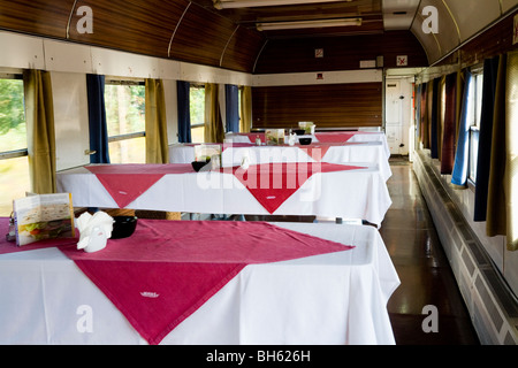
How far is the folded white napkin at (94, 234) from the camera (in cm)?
264.6
